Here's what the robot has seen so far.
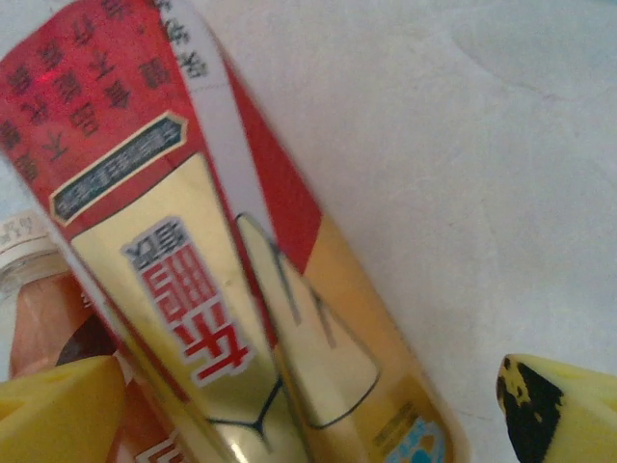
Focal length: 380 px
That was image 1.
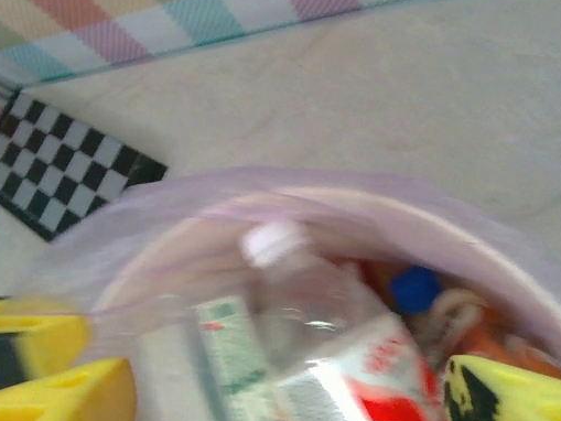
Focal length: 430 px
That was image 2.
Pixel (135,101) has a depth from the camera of 69 cm.
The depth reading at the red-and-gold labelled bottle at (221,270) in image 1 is 7 cm.
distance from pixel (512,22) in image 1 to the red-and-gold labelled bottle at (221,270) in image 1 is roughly 14 cm
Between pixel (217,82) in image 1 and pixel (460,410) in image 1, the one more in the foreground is pixel (217,82) in image 1.
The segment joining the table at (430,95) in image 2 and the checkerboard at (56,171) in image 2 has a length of 54 cm.
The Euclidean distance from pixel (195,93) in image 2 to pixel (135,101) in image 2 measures 11 cm.
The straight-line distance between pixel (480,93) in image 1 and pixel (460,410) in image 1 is 11 cm.
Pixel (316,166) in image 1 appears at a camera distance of 14 cm.
